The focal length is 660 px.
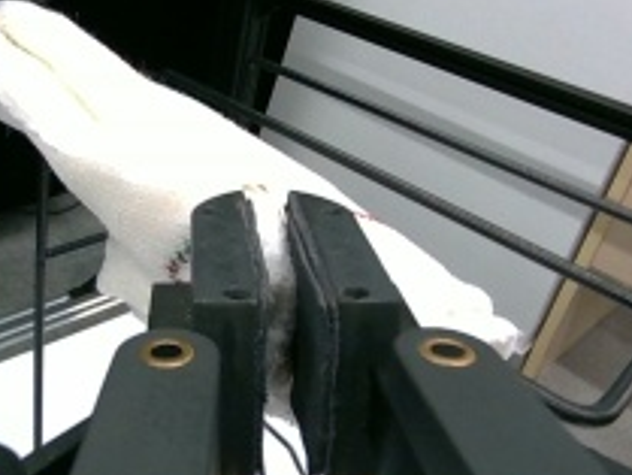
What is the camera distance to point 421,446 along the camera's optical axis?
0.06 m

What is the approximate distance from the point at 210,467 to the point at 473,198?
58.08 inches

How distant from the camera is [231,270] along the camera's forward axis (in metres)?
0.08

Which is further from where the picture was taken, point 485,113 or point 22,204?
point 22,204

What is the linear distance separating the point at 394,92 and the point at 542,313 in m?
0.57

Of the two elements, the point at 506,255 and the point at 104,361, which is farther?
the point at 506,255

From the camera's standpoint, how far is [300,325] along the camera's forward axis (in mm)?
91

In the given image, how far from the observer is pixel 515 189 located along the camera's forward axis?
1419mm

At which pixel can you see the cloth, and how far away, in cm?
(86, 122), 12.5 cm

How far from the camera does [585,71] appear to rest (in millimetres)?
1257

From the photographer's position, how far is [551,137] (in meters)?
1.34

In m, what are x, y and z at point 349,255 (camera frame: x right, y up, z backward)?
(0.004, -0.002, -0.090)

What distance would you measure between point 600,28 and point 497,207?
398 mm

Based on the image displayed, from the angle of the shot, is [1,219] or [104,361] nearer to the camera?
[104,361]

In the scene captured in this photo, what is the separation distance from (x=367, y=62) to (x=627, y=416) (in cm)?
95.1

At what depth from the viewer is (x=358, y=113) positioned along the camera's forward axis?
63.43 inches

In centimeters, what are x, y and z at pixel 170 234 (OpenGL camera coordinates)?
(-2.6, 0.1, -11.7)

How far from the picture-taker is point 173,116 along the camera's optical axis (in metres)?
0.13
